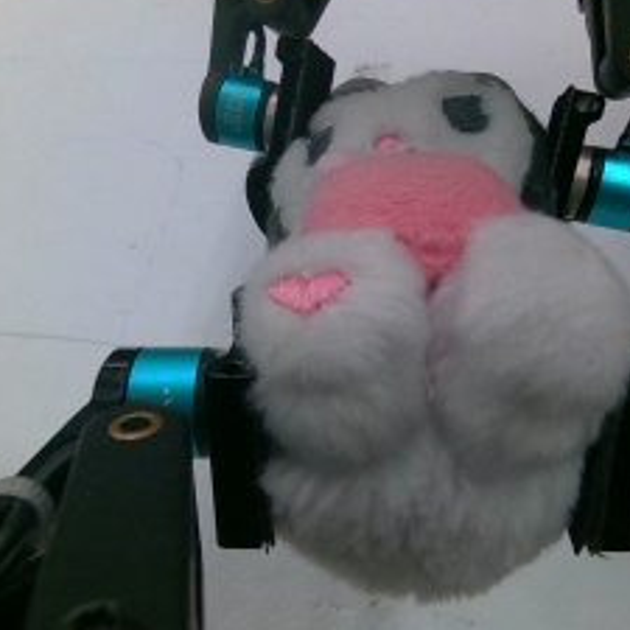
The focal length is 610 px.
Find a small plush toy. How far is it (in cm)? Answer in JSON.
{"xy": [441, 320], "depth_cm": 6.3}
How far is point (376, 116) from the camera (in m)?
0.091
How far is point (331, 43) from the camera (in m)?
0.387
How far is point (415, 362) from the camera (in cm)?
6.2
